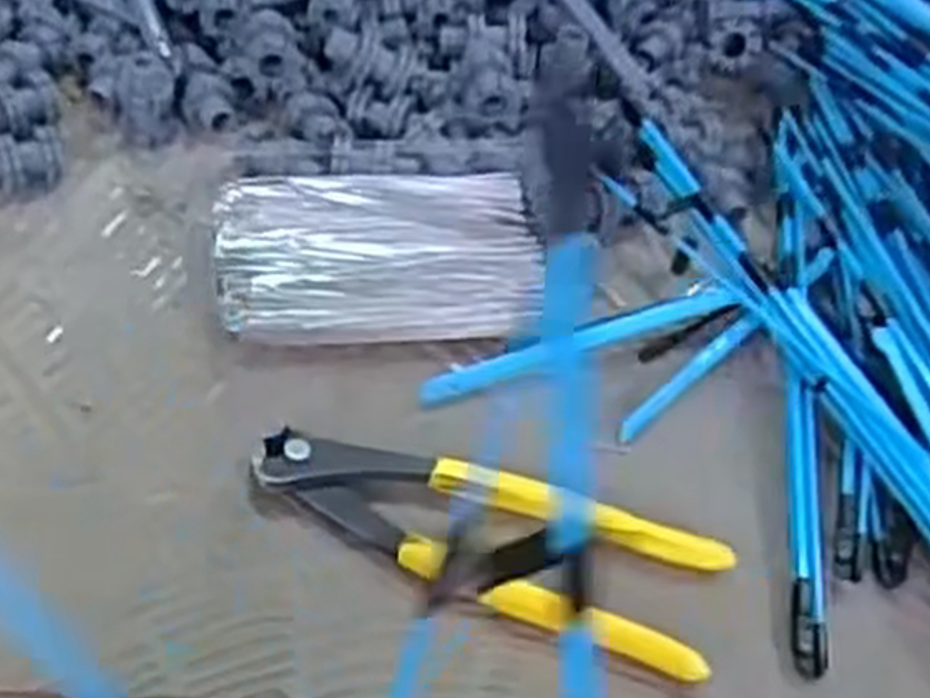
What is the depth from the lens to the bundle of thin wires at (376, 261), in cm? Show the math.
Edge pixels: (210, 263), (541, 252)
Actual size across the view: about 13.3 cm
Apparent size = sqrt((541 - 210)^2 + (263 - 252)^2) = 331 px
Focal length: about 1260 px
Distance = focal length * actual size / apparent size = 1260 * 13.3 / 331 = 50.6 cm
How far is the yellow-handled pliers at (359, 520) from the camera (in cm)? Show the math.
Edge pixels: (283, 427), (715, 574)
Actual size across the view: about 15.7 cm
Apparent size = sqrt((715 - 283)^2 + (574 - 427)^2) = 456 px
Distance = focal length * actual size / apparent size = 1260 * 15.7 / 456 = 43.4 cm
